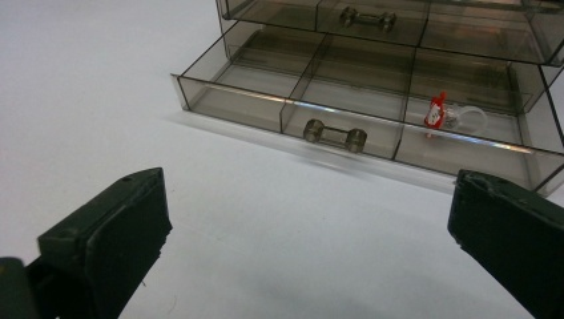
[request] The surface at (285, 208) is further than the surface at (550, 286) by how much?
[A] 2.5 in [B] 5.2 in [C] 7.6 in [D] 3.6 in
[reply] D
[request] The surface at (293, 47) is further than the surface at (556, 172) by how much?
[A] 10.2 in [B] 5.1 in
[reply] B
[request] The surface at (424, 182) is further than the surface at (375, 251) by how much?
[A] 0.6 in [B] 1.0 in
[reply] B
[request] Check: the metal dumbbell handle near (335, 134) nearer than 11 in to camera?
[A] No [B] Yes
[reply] B
